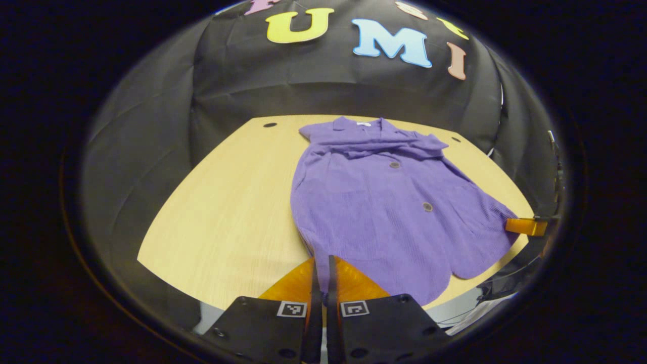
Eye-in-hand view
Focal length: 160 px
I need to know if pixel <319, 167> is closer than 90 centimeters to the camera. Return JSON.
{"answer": true}
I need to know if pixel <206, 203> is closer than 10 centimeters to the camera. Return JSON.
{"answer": false}
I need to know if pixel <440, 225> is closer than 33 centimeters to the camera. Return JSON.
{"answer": true}
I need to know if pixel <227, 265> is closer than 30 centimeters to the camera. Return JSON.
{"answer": true}
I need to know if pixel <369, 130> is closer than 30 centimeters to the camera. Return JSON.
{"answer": false}
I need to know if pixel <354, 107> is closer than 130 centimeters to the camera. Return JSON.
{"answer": true}
